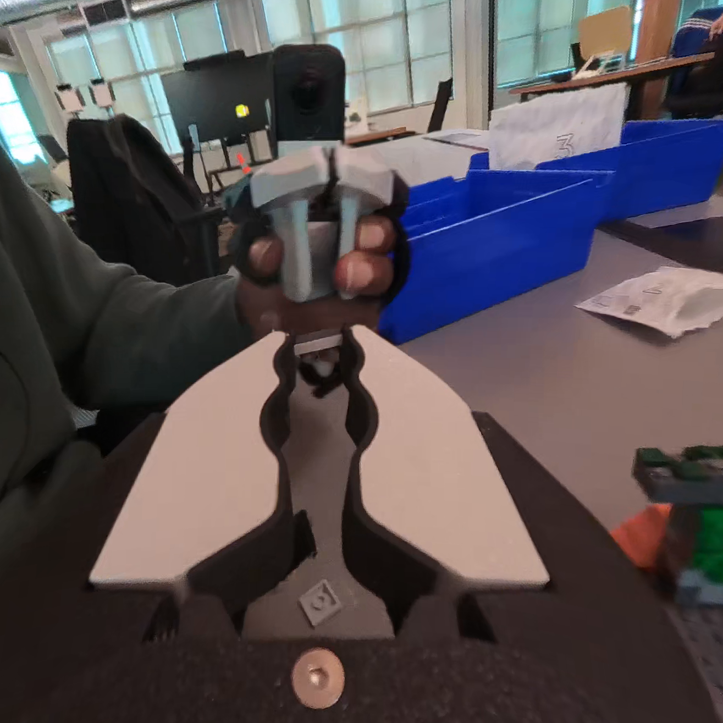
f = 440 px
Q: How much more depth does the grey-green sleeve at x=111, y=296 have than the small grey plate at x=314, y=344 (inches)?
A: approx. 8.6 inches
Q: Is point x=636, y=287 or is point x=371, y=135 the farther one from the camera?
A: point x=371, y=135
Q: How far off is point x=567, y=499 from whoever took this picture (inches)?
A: approx. 3.1 inches
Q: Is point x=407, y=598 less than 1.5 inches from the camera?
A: no
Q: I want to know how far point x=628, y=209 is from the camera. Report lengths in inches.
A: approx. 26.6 inches
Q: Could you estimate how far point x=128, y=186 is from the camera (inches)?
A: approx. 46.5 inches
